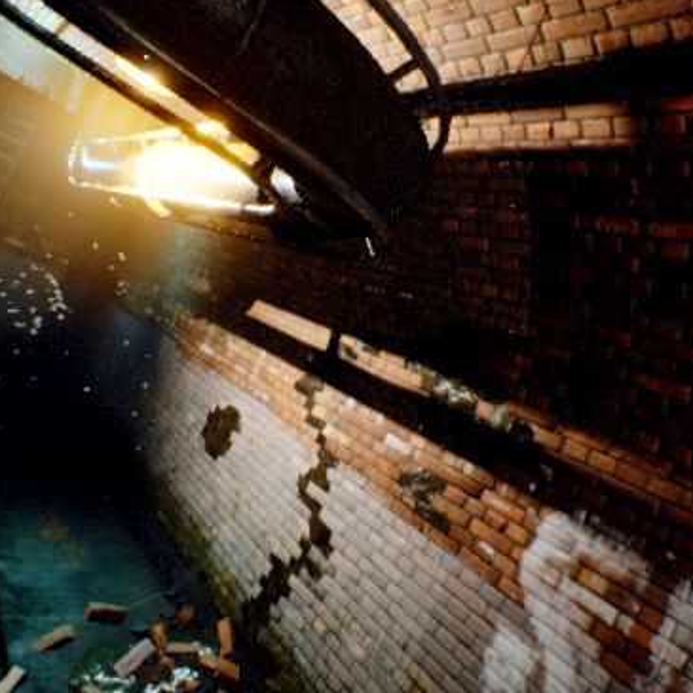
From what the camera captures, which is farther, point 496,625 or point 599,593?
point 496,625

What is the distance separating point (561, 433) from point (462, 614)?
1184 mm

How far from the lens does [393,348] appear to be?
4.53 meters

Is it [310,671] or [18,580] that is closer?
[310,671]

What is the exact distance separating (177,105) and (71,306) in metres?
6.22

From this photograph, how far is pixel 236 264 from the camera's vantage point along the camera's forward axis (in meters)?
6.76

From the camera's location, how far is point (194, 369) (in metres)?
7.06

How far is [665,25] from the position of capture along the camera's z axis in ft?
7.39

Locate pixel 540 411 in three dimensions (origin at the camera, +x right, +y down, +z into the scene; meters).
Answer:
(1.08, 0.36, 3.47)

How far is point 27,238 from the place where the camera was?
34.7 ft

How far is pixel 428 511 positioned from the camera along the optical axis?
12.7 ft

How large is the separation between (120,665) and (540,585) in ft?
10.4

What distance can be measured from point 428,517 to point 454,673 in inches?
33.7

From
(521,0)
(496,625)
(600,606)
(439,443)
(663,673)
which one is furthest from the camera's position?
(439,443)

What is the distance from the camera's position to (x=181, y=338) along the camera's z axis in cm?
760

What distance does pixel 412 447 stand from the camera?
13.8 ft

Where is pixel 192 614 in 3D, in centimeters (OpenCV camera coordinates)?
(-133, 229, 523)

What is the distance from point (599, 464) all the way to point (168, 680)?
3407 mm

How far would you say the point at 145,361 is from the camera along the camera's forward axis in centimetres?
826

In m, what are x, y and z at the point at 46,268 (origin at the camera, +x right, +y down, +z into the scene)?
(-5.49, -1.43, 10.88)

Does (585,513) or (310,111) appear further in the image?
(585,513)

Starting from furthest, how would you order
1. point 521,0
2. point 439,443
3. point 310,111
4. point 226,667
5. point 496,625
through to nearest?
point 226,667, point 439,443, point 496,625, point 521,0, point 310,111

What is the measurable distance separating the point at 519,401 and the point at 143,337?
6.43 metres
